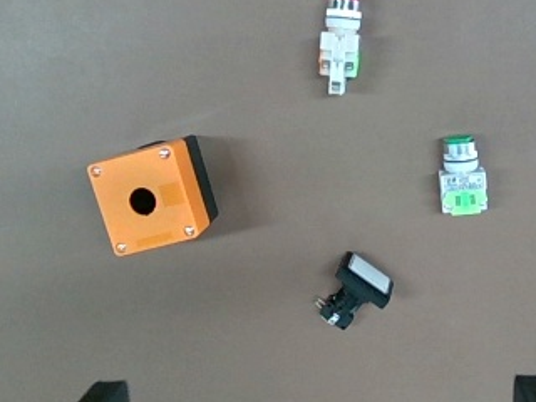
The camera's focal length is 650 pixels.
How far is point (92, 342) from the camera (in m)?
0.594
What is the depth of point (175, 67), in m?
0.551
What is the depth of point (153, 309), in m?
0.587
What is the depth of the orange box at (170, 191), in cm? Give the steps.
Actual size ≈ 8.8 cm
Edges: (101, 213), (209, 180)
Size in the image = √((209 − 101)² + (213 − 180)²) = 113 px
Depth = focal length × actual size ÷ size in the image = 650 × 8.8 ÷ 113 = 50.6 cm
